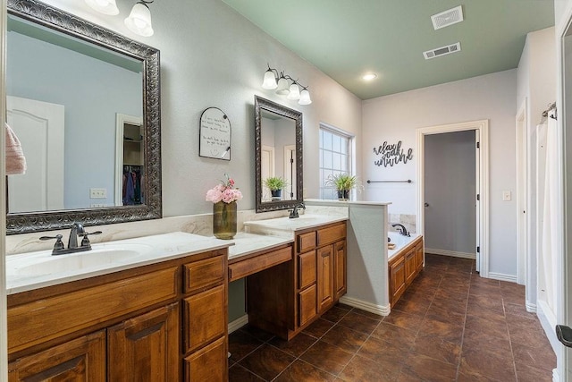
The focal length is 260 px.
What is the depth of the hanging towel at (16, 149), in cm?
88.4
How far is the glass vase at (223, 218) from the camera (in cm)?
186.1
